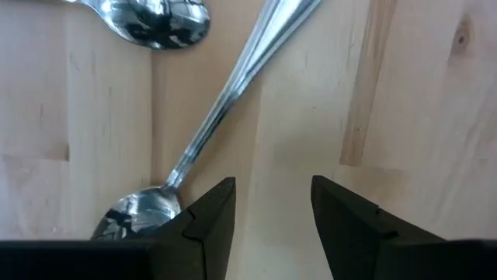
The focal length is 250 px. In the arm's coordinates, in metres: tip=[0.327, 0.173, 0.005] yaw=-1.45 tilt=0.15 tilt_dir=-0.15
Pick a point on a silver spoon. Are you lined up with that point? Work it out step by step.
Silver spoon: at (149, 207)
Where the gripper would land: (269, 172)
Gap right in the image ≈ -0.057 m
Gap up in the image ≈ -0.011 m
Image right, in the arm's axes = (cos(yaw), sin(yaw)) = (cos(-1.45), sin(-1.45)) = (0.121, -0.993)
Image up, in the arm's axes = (-sin(yaw), cos(yaw)) = (0.993, 0.121)
Move = gap right · image right + gap up · image up = -0.057 · (0.121, -0.993) + (-0.011) · (0.993, 0.121) = (-0.018, 0.055) m
Target = tip + move = (0.327, 0.173) + (-0.018, 0.055) = (0.309, 0.228) m
Length of the move = √((-0.018)² + 0.055²) = 0.058 m
Lined up (within 0.02 m)? 0.058 ≥ 0.02, so no
